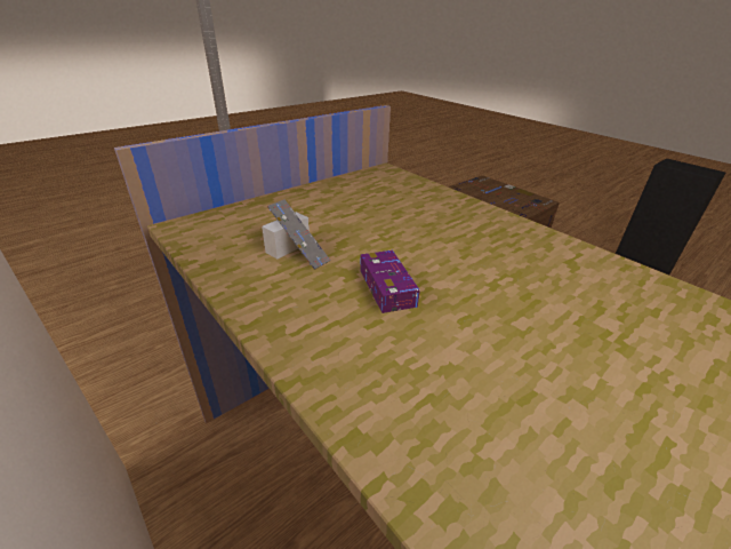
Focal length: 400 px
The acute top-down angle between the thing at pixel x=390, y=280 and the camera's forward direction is 18 deg.
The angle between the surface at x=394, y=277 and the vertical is 90 deg.
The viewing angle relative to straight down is 56 deg.
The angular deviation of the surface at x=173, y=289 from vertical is 0 deg.
